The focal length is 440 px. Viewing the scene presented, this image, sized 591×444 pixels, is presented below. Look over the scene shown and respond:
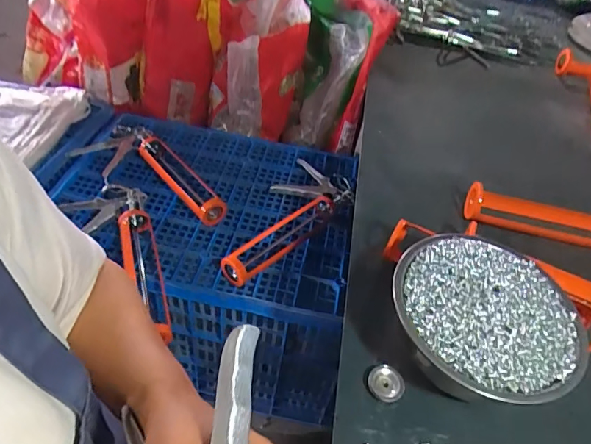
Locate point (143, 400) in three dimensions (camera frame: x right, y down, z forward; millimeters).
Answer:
(-101, 119, 293)

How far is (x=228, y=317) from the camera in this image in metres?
0.749

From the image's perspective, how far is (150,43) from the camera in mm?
1025

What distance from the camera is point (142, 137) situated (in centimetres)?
94.5

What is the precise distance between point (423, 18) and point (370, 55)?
27.0cm

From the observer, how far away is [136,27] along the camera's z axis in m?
0.995

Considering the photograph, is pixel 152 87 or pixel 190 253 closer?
pixel 190 253

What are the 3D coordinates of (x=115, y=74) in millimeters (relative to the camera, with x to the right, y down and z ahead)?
(-425, -347, 1037)

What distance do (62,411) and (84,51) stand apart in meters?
0.962

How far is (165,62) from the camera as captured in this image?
106.0 cm

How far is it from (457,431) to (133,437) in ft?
0.963

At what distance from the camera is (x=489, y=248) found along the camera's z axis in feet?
1.592

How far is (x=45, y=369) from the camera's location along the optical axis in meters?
0.268

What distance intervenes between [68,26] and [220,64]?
1.171 ft

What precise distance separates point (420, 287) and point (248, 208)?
1.643 ft

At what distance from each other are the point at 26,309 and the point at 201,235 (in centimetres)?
57.3

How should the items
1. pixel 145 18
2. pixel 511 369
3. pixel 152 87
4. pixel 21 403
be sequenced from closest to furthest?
pixel 21 403, pixel 511 369, pixel 145 18, pixel 152 87

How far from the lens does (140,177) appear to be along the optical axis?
931mm

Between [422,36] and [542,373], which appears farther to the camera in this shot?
[422,36]

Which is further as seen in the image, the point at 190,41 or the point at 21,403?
the point at 190,41

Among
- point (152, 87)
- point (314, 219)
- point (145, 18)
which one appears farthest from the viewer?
point (152, 87)

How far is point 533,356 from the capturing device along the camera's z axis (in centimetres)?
39.6

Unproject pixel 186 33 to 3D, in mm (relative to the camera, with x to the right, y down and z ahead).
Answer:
(-260, -449, 1049)
